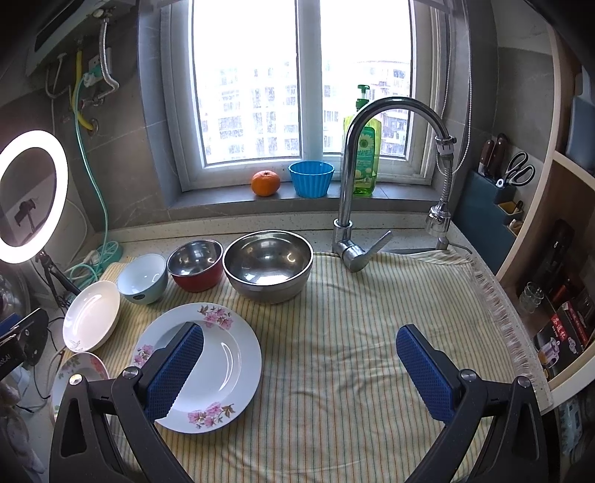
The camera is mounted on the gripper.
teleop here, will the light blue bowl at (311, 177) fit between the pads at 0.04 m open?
No.
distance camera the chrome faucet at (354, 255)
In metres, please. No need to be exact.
0.40 m.
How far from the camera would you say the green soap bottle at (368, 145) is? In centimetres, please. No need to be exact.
48 cm.
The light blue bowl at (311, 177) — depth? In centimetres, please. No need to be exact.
50 cm.
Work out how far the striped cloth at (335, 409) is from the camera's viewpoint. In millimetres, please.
241 mm.
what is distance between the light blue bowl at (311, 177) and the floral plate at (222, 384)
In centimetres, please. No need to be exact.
45 cm.
